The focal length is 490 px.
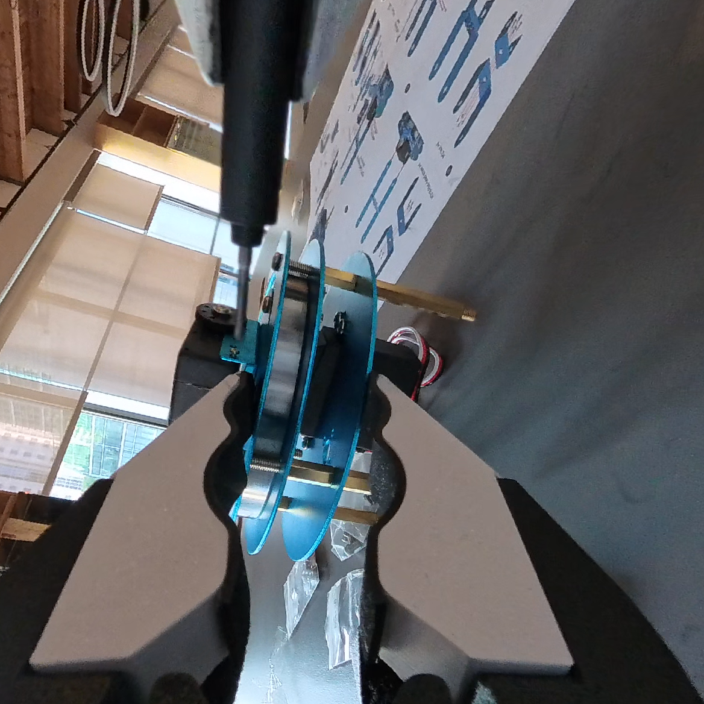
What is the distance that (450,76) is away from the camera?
292 mm

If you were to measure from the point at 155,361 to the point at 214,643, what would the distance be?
468.9 cm

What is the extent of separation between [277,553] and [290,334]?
270mm

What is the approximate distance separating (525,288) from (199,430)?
12.7 centimetres

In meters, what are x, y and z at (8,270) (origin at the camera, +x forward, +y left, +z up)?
(4.145, 3.007, 0.687)

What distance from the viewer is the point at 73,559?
7.0cm

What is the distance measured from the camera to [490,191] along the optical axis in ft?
0.73

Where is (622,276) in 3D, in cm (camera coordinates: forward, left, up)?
(14.4, -7.3, 1.9)

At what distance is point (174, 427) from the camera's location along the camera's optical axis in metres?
0.10

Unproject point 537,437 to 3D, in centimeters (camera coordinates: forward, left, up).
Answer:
(15.2, -5.6, -2.7)

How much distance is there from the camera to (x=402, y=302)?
183 millimetres

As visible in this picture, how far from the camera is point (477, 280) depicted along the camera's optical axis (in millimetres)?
211

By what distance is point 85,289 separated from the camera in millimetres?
4576

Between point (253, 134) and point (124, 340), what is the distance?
15.570ft

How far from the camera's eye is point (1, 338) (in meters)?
3.79

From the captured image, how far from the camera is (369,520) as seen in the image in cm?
16.3
